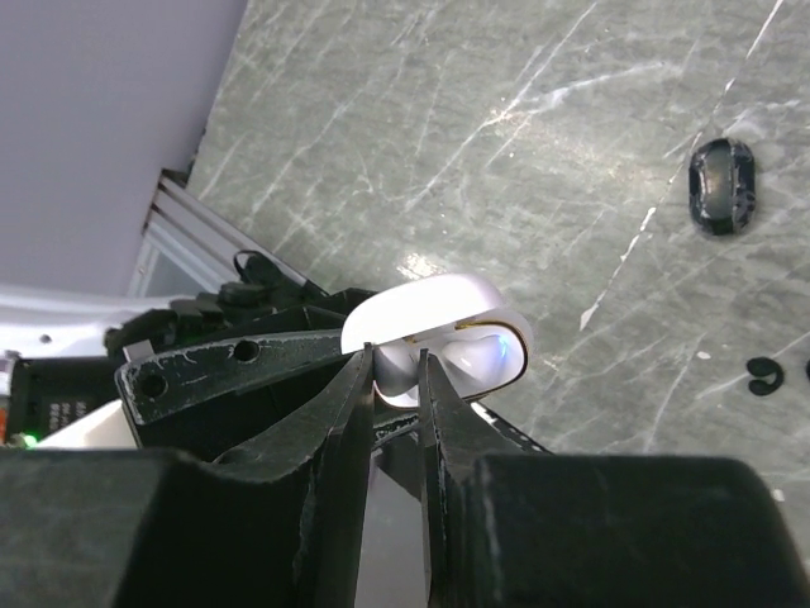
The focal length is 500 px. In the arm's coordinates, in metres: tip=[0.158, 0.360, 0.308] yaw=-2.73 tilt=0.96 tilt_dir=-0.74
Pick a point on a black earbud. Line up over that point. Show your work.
Black earbud: pixel (761, 367)
Spot straight below the gripper: (594, 315)
Offset right in the image ≈ 0.114 m
Offset up in the image ≈ -0.034 m
Image right, in the arm's axes = (cos(yaw), sin(yaw)) = (cos(-2.73), sin(-2.73)) = (-0.916, -0.400)
Image up, in the arm's axes = (-sin(yaw), cos(yaw)) = (0.400, -0.916)
Move = offset right × image right + offset up × image up = 0.114 × (-0.916, -0.400) + (-0.034) × (0.400, -0.916) = (-0.118, -0.014) m
Target = tip + move = (0.158, 0.360) + (-0.118, -0.014) = (0.040, 0.346) m
Length of the move = √((-0.118)² + (-0.014)²) = 0.119 m
Already lined up (within 0.02 m)? 0.119 ≥ 0.02, so no
